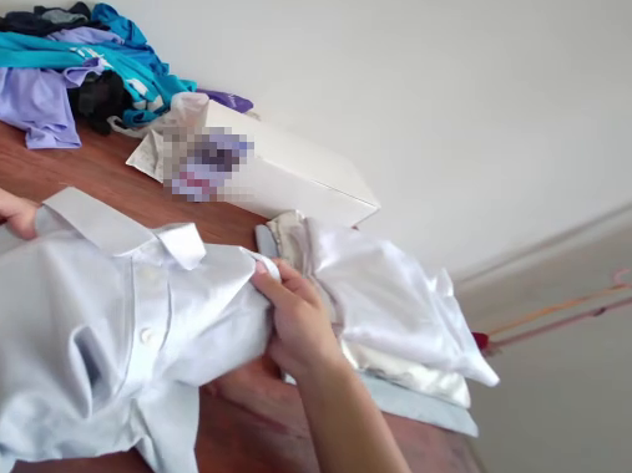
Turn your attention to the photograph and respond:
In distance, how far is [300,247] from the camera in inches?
23.96

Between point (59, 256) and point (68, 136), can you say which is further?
point (68, 136)

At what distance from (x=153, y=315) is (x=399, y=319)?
331 mm

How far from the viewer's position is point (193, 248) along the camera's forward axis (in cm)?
32.9

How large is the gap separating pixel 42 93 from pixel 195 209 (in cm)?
34.7

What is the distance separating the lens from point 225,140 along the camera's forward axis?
21.65 inches

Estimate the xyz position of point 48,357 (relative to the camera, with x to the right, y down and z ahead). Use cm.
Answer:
(-14.3, 9.4, 19.6)

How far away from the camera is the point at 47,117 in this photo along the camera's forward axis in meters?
0.47

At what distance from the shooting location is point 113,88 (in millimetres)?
556

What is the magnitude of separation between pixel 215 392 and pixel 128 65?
0.69 m

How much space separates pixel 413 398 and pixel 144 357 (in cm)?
40.2

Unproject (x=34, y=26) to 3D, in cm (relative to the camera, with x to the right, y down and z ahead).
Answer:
(-48.6, -51.0, 52.0)

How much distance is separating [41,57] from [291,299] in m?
0.61

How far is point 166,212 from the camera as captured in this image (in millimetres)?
540

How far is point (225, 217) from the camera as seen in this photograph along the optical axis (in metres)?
0.63

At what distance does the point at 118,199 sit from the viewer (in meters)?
0.48

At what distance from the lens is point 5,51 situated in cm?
44.2

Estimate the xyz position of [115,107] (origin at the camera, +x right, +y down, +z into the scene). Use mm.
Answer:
(-326, -290, 573)

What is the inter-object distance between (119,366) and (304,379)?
20.1 centimetres
